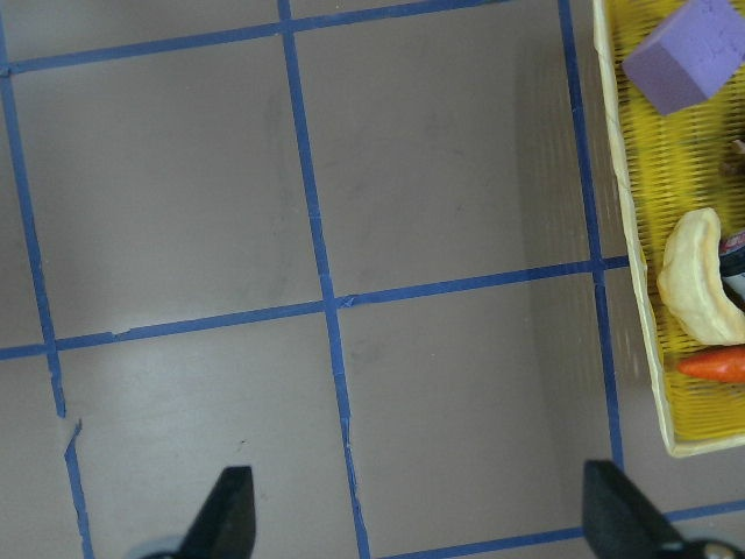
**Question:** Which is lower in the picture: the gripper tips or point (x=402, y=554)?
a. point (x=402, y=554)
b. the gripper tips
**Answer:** a. point (x=402, y=554)

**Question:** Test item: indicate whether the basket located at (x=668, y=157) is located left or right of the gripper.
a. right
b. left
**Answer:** a. right

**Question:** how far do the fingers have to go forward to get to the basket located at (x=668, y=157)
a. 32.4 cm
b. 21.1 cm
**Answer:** a. 32.4 cm

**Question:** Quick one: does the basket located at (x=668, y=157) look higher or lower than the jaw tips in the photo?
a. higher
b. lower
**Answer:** a. higher

